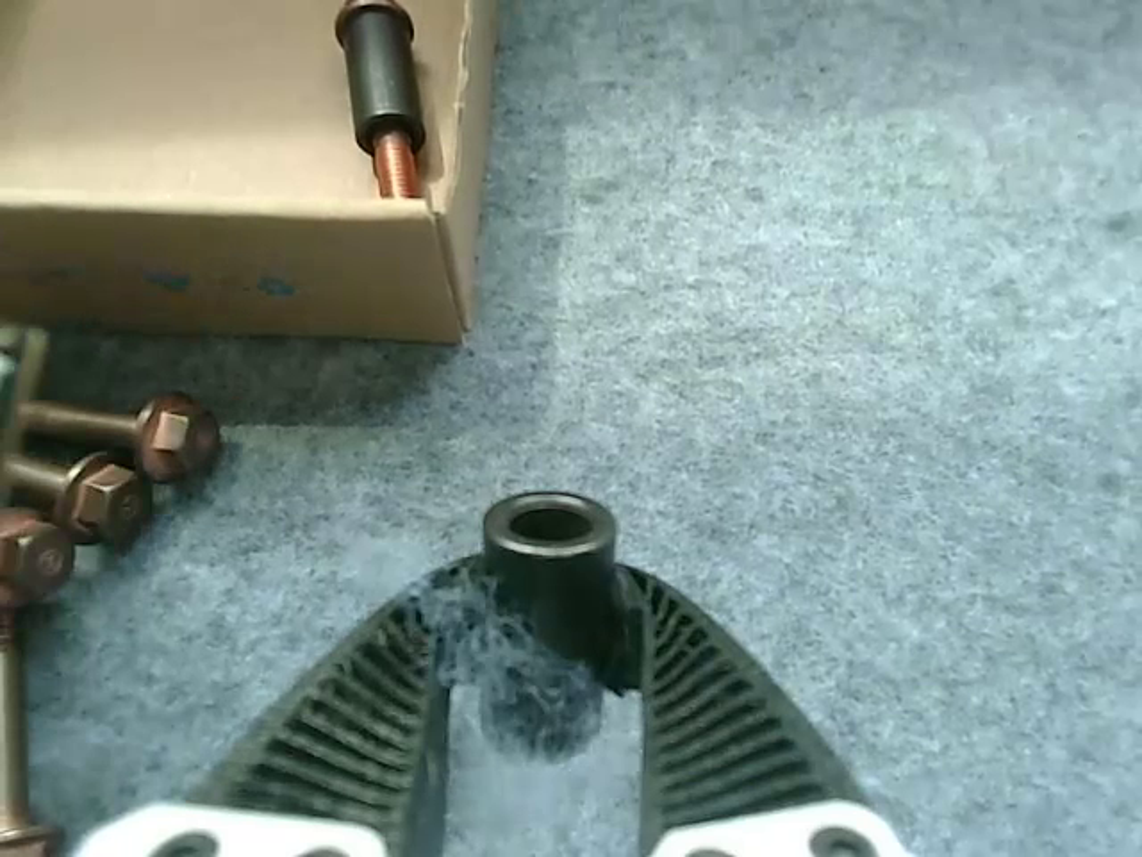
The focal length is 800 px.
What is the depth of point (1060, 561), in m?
0.185
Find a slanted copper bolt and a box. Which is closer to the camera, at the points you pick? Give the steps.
Slanted copper bolt: pixel (375, 27), depth ≈ 21.2 cm
Box: pixel (152, 231), depth ≈ 15.7 cm
Compare the depths: 15.7 < 21.2
Closer to the camera: box
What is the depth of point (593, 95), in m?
0.230
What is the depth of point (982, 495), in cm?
19.0
